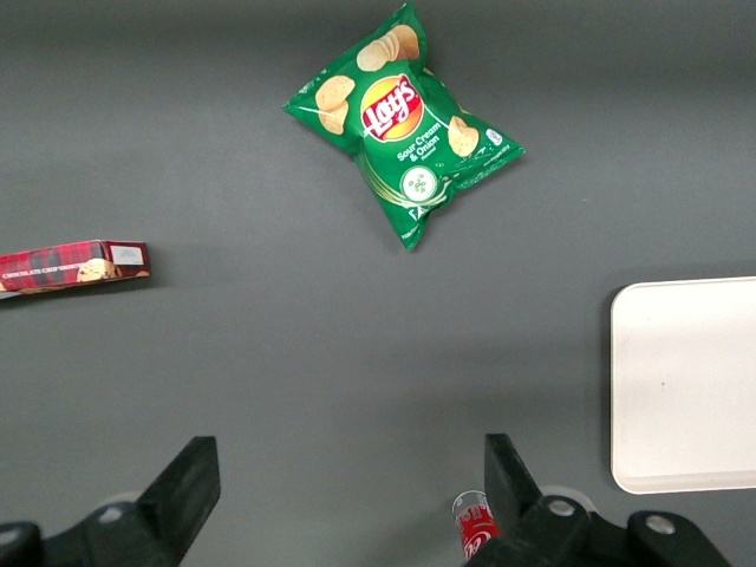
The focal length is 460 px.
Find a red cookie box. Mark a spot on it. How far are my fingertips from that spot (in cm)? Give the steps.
Where the fingertips would meet: pixel (347, 436), depth ~ 16.3 cm
Red cookie box: pixel (88, 262), depth ~ 46.1 cm
Forward = object depth - fingertip depth = 46.1 - 16.3 = 29.8 cm
Right of the fingertips ~ -28.5 cm
Down from the fingertips ~ -8.0 cm
Total distance = sqrt(forward**2 + right**2 + down**2) = sqrt(29.8**2 + (-28.5)**2 + (-8.0)**2) = 42.0 cm
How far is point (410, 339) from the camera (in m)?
0.561
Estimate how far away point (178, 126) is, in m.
0.533
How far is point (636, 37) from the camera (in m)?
0.524
